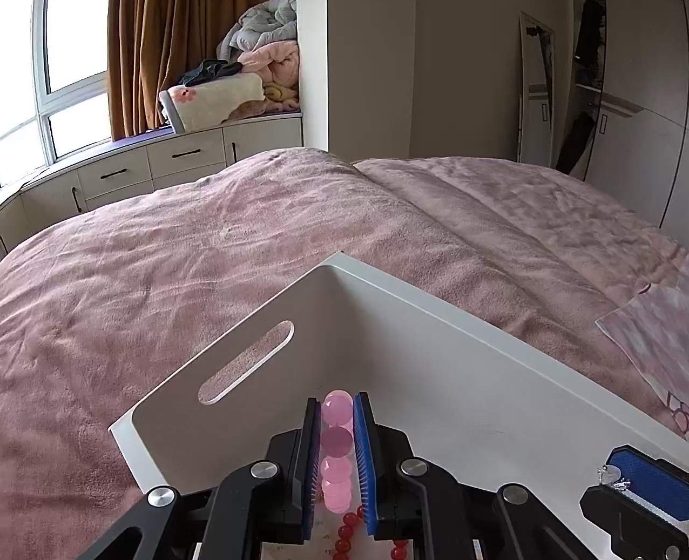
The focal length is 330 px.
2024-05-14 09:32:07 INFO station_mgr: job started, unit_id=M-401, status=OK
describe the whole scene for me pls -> It's a bedroom with a pink blanket spread over the bed and a white tray with a cut-out handle on top. A gripper in the foreground holds pink beads, with some red beads below. Behind the bed are a window with brown curtains, low white cabinets with folded bedding piled on them, and a wardrobe on the right.
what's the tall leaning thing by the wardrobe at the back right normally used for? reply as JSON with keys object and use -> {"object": "mirror", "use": "checking your appearance"}
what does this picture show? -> A black gripper with blue-lined jaws is holding a string of pink beads over a white tray on a bed.
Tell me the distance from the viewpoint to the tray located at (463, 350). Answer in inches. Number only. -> 6.8
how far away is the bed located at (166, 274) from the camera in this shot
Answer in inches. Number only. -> 15.0
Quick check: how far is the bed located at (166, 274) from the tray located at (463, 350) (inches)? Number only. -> 14.3
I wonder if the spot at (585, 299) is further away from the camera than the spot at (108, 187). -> no
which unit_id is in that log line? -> The unit_id is M-401.
